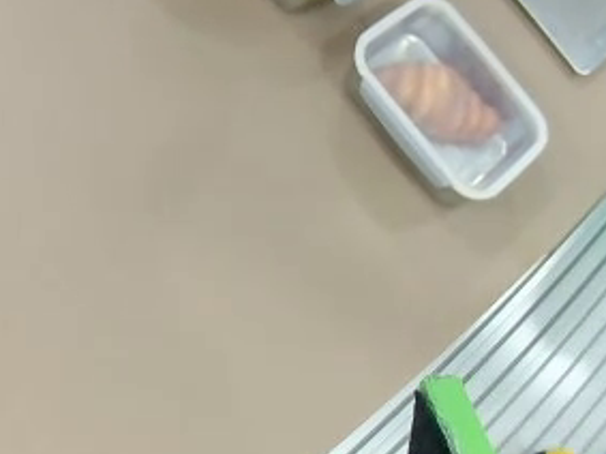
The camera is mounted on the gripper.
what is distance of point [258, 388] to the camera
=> Maybe 65.2 centimeters.
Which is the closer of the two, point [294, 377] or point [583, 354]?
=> The nearer one is point [294, 377].
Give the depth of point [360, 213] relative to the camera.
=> About 72.1 centimeters from the camera.
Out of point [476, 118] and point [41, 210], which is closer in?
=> Point [41, 210] is nearer.
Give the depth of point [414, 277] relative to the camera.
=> 72.1 centimeters or so.
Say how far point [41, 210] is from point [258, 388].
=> Approximately 23.8 centimeters.
